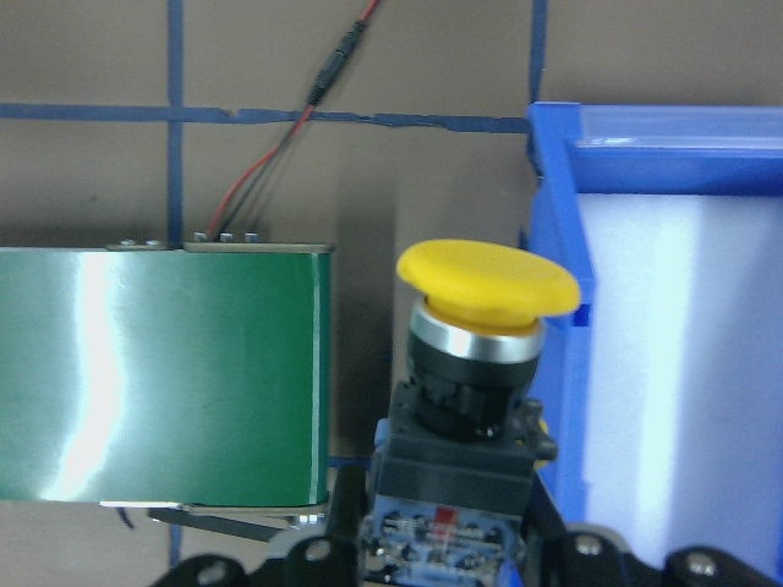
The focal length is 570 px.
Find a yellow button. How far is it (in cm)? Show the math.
Location: (480, 286)
Edges: (397, 273), (578, 303)
Size in the image = √((578 − 397)² + (303 − 273)²) = 183 px
Real size ≈ 4.4 cm
Distance from the camera = focal length × real size / size in the image = 570 × 4.4 / 183 = 13.7 cm
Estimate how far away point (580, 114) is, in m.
0.33
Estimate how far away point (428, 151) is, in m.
0.38
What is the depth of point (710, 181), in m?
0.34
